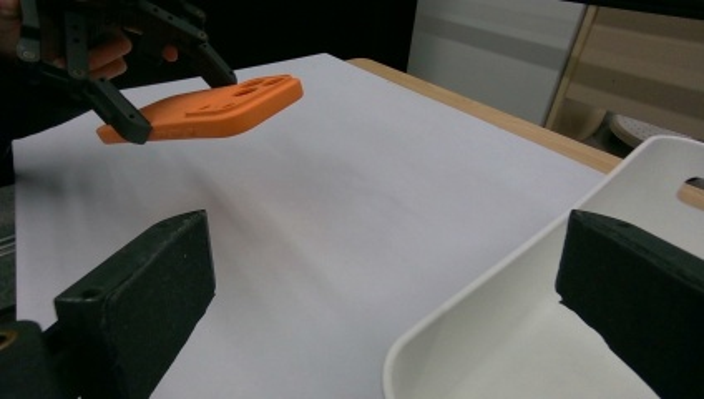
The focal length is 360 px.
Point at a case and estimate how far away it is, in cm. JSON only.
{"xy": [206, 105], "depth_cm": 21.9}
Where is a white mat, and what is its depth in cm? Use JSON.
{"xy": [332, 206], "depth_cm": 32.8}
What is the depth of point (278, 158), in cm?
39.4
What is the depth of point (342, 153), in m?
0.405
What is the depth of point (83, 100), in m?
0.214
